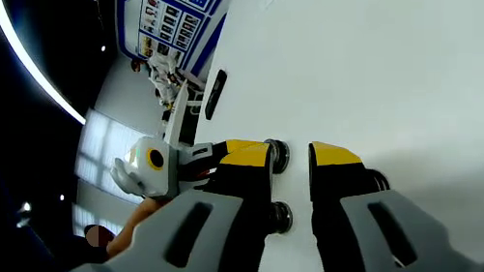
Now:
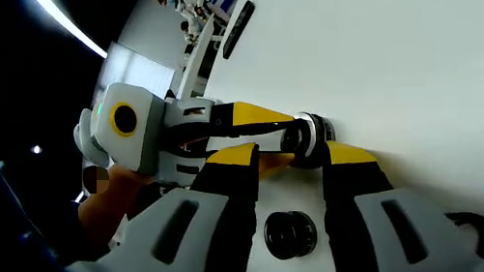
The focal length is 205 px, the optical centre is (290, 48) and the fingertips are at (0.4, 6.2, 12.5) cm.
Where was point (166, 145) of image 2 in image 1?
[183, 177]
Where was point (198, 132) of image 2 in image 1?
[205, 166]
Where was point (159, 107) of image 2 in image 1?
[174, 152]
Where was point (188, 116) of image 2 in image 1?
[196, 155]
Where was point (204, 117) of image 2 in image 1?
[208, 153]
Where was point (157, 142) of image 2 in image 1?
[177, 175]
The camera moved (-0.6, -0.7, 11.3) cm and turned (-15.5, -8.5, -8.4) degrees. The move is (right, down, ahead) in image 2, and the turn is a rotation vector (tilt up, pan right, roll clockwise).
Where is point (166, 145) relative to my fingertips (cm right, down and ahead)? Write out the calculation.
In image 1: (183, 177)
Lens distortion: too large to triangulate
Estimated depth ≈ 14.4 cm
Right of the camera ≈ -11.2 cm
Down from the camera ≈ 8.8 cm
Offset = (right, down, depth) - fingertips = (-11.2, 8.8, 14.4) - (0.4, 6.2, 12.5) = (-11.6, 2.6, 1.9) cm
Between the fingers? no
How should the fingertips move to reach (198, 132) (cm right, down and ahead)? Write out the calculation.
In image 1: (205, 166)
Lens distortion: too large to triangulate
Estimated depth ≈ 14.9 cm
Right of the camera ≈ -7.7 cm
Down from the camera ≈ 7.0 cm
Offset = (right, down, depth) - fingertips = (-7.7, 7.0, 14.9) - (0.4, 6.2, 12.5) = (-8.1, 0.8, 2.4) cm
Between the fingers? no
